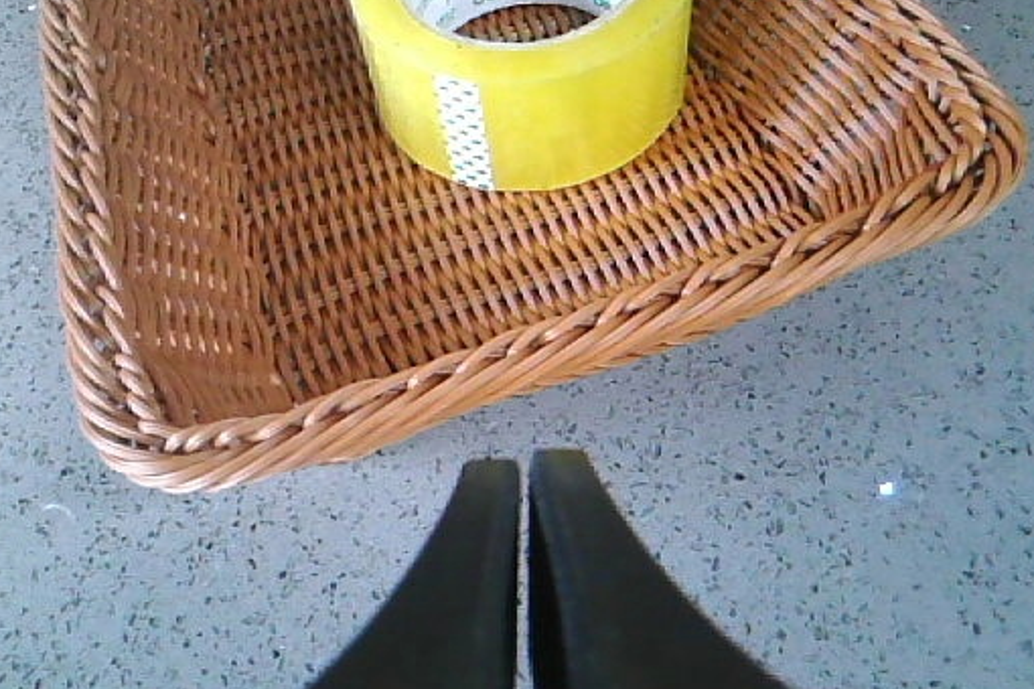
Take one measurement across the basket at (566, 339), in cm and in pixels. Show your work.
Actual span ≈ 25.1 cm
Edges: (53, 163), (999, 90)
Span in the image = sqrt((999 - 53)^2 + (163 - 90)^2) = 949 px
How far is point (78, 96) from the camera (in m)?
0.289
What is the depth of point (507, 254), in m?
0.310
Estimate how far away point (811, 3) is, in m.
0.312
